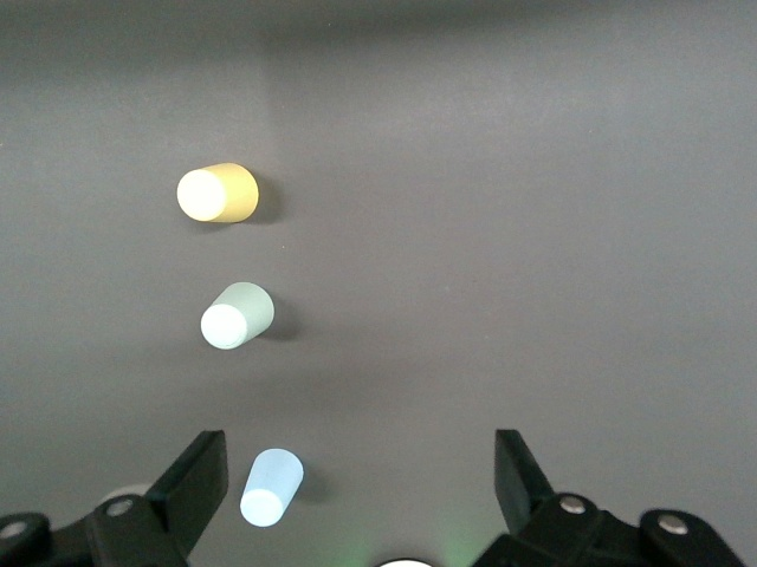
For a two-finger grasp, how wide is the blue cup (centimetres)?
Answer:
6.7 centimeters
